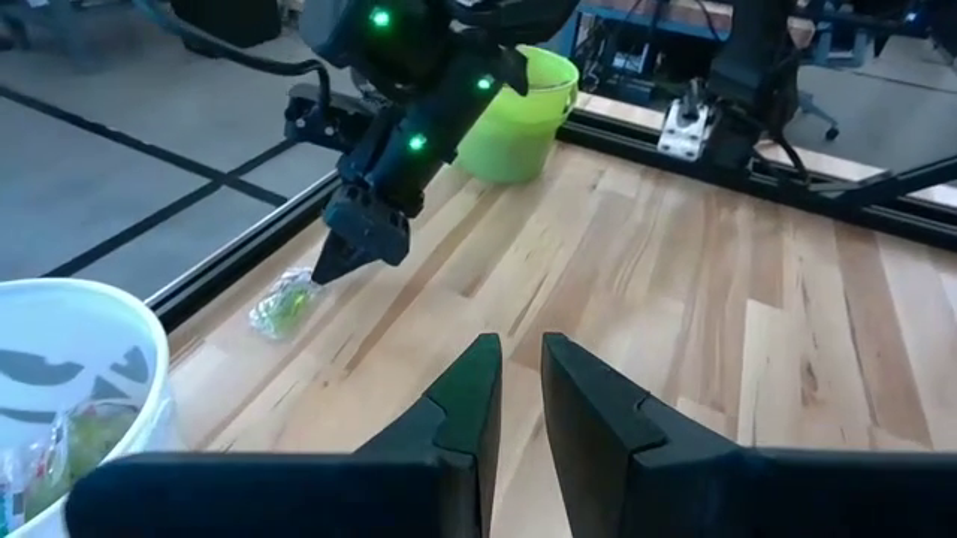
[request] How much farther forward along the gripper's axis is the white bucket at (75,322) than the fingertips, in cm? No need to be exact. Answer in JSON.
[reply] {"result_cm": 13}
[request] What is the lateral distance, with direction, from the gripper tips to the white bucket, in cm? No need to be exact. Answer in JSON. Use signs: + is right.
[reply] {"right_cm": -22}
